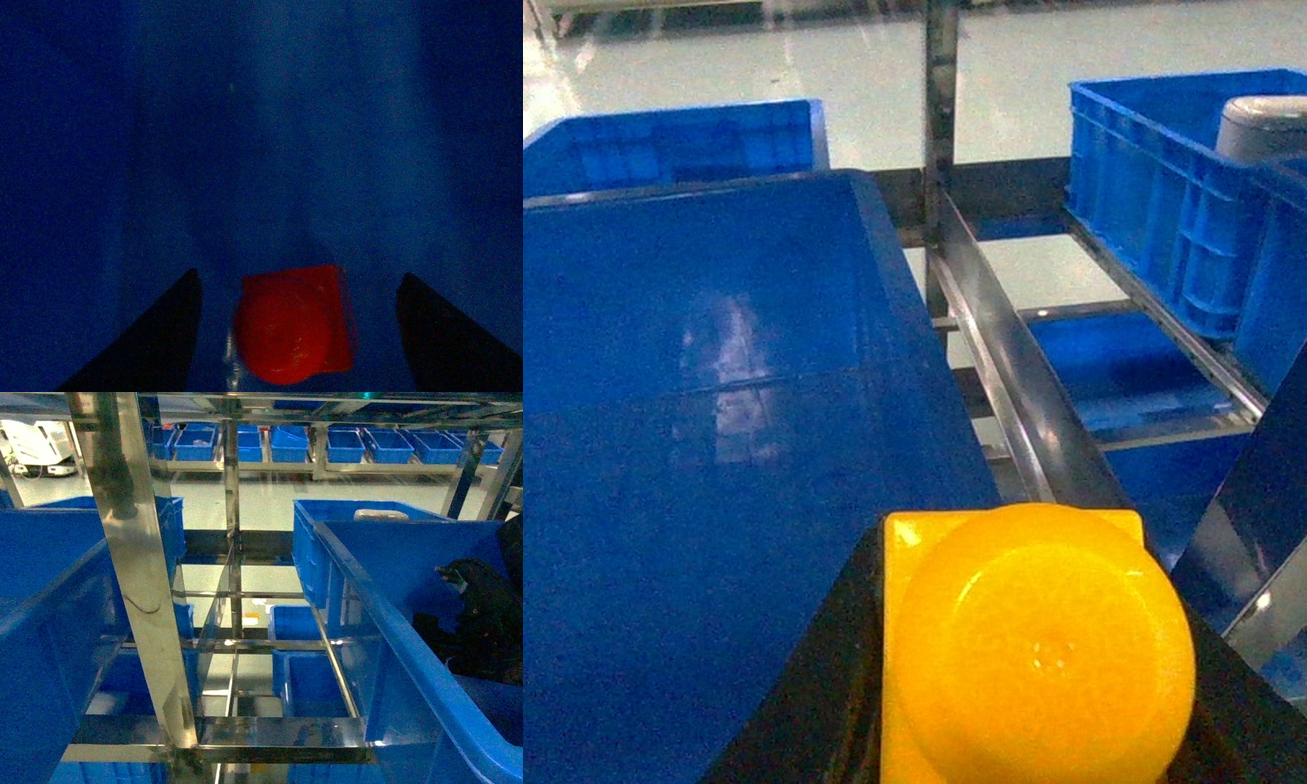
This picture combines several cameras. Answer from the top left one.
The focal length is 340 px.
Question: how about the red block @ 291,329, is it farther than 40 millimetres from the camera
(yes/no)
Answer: yes

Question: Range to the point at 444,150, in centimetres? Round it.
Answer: approximately 16 centimetres

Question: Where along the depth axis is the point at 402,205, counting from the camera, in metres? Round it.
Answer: approximately 0.16 metres

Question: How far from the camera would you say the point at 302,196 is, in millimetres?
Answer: approximately 172 millimetres

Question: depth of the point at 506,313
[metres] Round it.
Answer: approximately 0.14 metres

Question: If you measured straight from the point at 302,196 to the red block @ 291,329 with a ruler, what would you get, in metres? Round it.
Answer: approximately 0.09 metres

